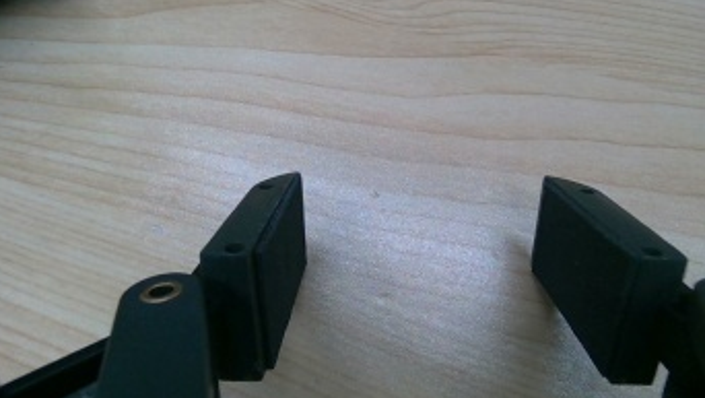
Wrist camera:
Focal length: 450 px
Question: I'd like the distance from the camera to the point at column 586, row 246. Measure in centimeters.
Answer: Roughly 7.2 cm

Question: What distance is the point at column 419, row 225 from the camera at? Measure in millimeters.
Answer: Roughly 110 mm

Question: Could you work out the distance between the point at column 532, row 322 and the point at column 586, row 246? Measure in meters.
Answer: Roughly 0.031 m

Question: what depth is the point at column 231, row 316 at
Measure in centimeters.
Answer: Roughly 6.7 cm

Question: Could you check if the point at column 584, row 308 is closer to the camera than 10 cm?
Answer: Yep

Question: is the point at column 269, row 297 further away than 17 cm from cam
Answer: Nope

